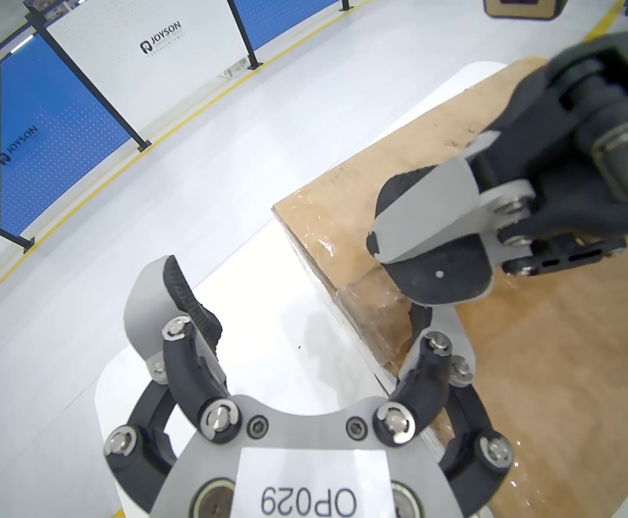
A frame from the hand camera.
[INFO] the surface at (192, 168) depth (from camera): 177.7 cm
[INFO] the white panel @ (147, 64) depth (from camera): 187.6 cm
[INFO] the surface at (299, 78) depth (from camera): 198.8 cm
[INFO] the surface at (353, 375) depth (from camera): 26.6 cm
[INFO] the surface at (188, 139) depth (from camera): 202.2 cm
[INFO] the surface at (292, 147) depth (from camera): 155.6 cm
